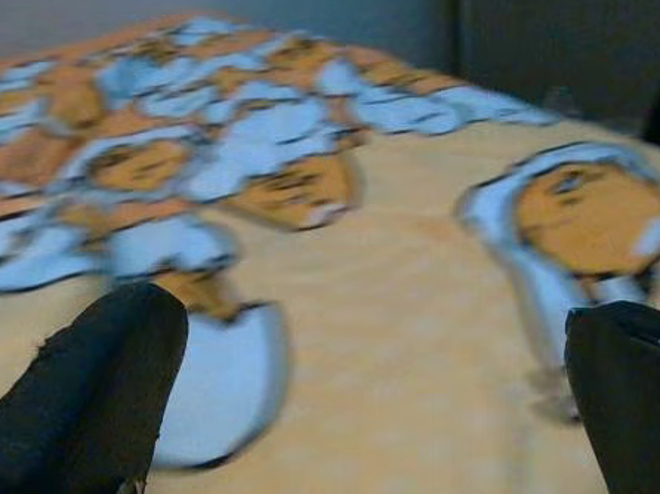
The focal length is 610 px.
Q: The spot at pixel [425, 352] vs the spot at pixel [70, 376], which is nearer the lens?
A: spot at pixel [70, 376]
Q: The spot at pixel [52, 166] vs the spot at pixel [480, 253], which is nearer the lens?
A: spot at pixel [480, 253]
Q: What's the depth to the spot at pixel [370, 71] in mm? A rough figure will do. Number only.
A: 750
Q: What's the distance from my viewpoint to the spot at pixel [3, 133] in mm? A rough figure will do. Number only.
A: 764
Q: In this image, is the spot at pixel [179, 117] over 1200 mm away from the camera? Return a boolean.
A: False
